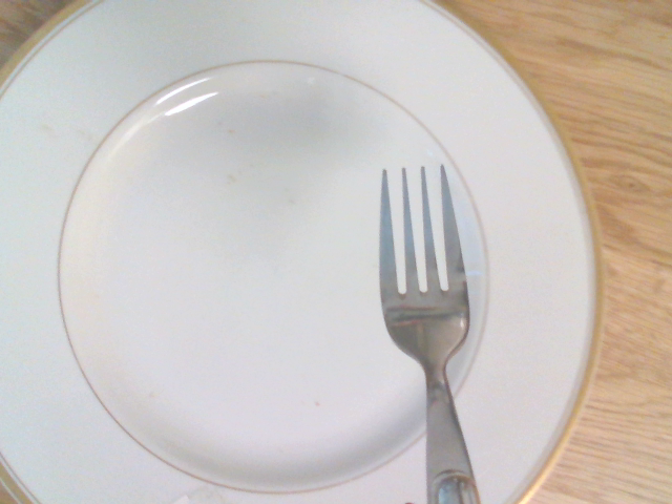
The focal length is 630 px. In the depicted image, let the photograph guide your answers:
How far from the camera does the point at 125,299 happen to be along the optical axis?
25.3 centimetres

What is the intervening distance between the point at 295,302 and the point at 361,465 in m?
0.07

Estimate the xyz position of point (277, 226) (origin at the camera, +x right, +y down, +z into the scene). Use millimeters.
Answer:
(-24, -8, 256)

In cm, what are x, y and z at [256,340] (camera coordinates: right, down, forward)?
(-3.2, 3.8, 25.6)

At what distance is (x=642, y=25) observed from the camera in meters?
0.27

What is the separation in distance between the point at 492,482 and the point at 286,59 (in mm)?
182

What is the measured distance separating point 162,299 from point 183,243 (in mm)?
24

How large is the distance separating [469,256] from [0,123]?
186mm

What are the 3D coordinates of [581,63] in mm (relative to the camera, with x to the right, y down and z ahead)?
(101, -75, 265)

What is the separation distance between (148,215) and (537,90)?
0.16 metres

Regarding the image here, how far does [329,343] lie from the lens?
0.845 ft

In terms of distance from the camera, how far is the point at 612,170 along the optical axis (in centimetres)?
26.7

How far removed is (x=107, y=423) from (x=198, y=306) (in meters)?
0.06

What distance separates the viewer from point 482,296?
0.26m

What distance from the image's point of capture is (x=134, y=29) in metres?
0.24

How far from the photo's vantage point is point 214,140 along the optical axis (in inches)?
9.99

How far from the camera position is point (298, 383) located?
25.6cm

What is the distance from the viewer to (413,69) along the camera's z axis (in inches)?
9.88
